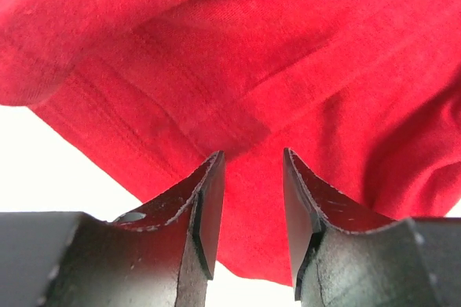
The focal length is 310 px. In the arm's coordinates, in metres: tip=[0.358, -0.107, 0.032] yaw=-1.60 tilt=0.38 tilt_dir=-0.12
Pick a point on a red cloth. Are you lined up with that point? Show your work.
Red cloth: at (166, 48)
Spot straight below the gripper: (251, 142)
Offset right in the image ≈ -0.037 m
Offset up in the image ≈ 0.051 m
Image right, in the arm's axes = (cos(yaw), sin(yaw)) = (cos(-1.60), sin(-1.60)) = (-0.029, -1.000)
Image up, in the arm's axes = (-sin(yaw), cos(yaw)) = (1.000, -0.029)
Move = offset right · image right + offset up · image up = -0.037 · (-0.029, -1.000) + 0.051 · (1.000, -0.029) = (0.052, 0.036) m
New position = tip + move = (0.358, -0.107) + (0.052, 0.036) = (0.410, -0.071) m
Length of the move = √(0.052² + 0.036²) = 0.063 m
Lined up (within 0.02 m)? 0.063 ≥ 0.02, so no
